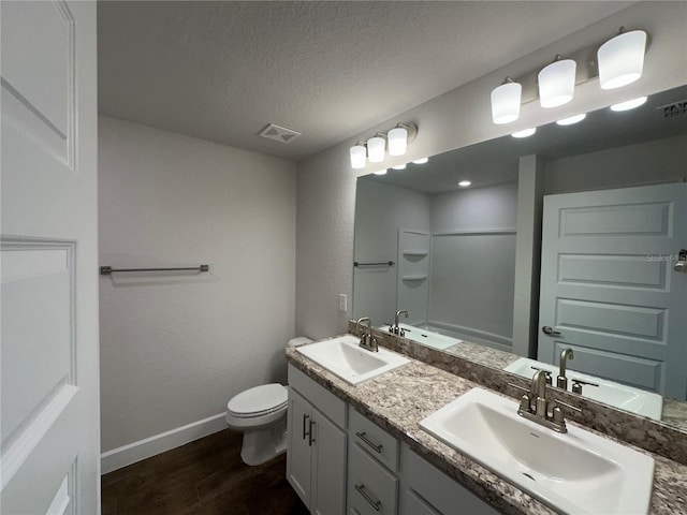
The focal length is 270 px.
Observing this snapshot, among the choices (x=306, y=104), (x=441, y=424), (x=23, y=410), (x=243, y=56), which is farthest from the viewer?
(x=306, y=104)

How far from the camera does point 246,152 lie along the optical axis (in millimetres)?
2301

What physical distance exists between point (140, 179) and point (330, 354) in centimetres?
175

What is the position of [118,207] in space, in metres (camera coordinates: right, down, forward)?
(-1.49, -0.33, 1.80)

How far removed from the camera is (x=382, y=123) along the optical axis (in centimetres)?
179

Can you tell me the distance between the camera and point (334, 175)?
2.18 metres

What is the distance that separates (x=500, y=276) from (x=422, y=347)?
0.57 meters

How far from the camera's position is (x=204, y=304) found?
2.16 metres

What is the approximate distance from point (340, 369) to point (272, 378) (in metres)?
1.41

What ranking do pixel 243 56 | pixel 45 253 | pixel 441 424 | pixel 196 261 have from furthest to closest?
pixel 196 261
pixel 243 56
pixel 441 424
pixel 45 253

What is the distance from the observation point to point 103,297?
177 centimetres

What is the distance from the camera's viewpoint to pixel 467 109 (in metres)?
1.39

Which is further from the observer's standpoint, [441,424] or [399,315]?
[399,315]

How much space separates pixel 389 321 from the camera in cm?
180

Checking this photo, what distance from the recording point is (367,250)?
1.97 m

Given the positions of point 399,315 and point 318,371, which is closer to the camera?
point 318,371

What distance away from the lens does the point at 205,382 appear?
2.18 m

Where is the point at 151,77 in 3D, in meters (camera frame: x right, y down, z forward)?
(-0.98, -0.92, 1.39)

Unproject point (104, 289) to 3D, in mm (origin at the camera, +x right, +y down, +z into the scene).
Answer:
(-1559, 207, 1777)

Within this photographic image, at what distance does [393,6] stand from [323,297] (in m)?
1.84

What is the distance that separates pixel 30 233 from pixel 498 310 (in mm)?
1549

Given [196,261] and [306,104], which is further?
[196,261]

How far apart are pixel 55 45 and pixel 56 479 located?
0.67 m
